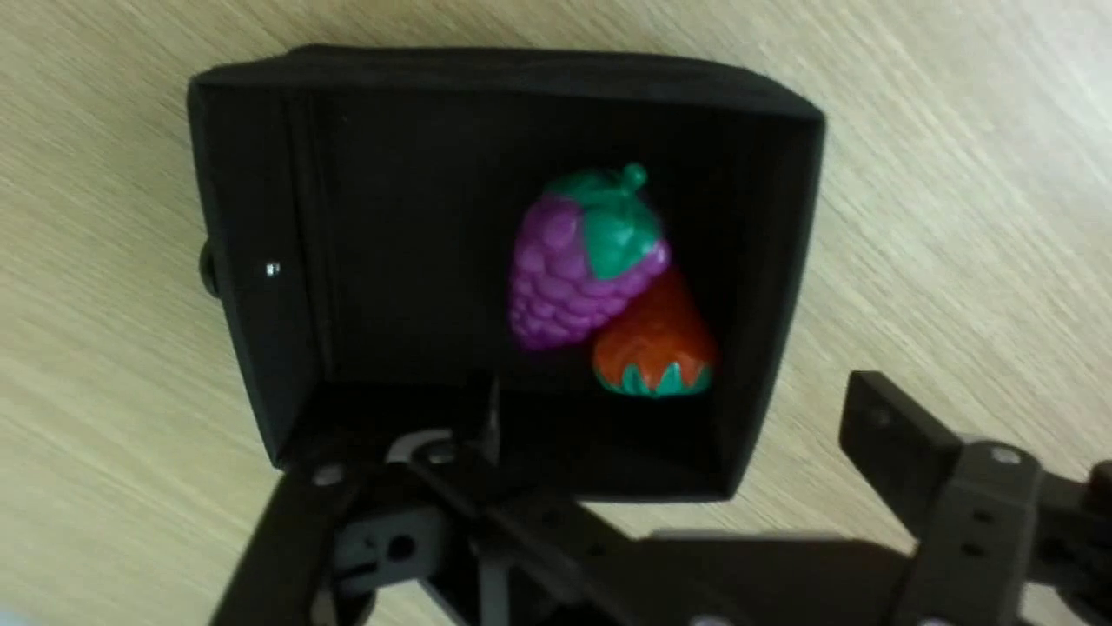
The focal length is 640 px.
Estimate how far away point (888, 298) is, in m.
0.256
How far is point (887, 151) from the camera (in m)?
0.228
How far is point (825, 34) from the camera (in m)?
0.211
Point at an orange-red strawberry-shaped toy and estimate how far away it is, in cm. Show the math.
Pixel: (654, 346)
Endpoints: (596, 375), (703, 321)
Span in the image = √((703 - 596)² + (375 - 321)²) = 120 px
Actual span ≈ 4.4 cm
Distance from the camera = focal length · actual span / span in the image = 640 · 4.4 / 120 = 23.5 cm
